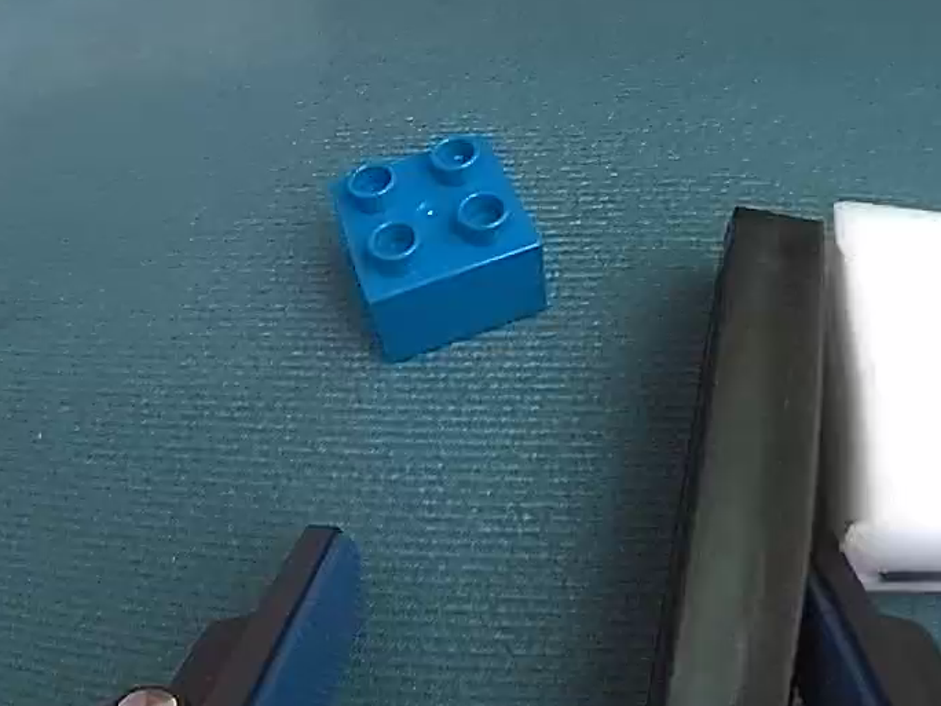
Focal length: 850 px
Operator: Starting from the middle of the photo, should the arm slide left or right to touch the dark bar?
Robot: right
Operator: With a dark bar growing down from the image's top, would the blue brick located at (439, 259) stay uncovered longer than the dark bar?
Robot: no
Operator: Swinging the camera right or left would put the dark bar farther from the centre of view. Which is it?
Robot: left
